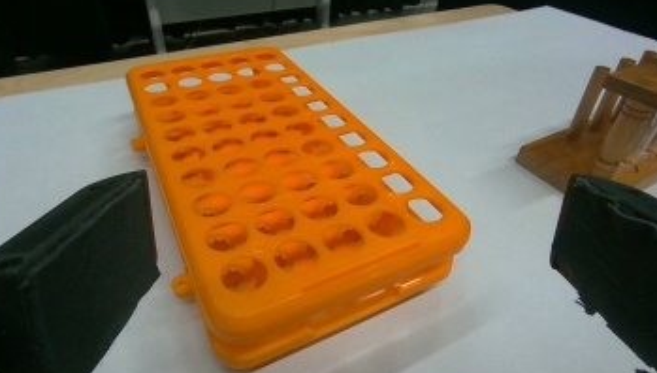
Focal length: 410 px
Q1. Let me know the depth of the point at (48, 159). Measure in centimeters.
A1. 28.8 centimeters

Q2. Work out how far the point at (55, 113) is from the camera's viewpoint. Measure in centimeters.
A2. 33.6 centimeters

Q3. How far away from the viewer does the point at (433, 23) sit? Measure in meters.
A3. 0.630 meters

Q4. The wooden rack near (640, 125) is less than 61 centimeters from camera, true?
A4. yep

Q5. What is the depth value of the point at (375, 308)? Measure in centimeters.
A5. 19.3 centimeters

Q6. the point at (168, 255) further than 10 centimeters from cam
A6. yep

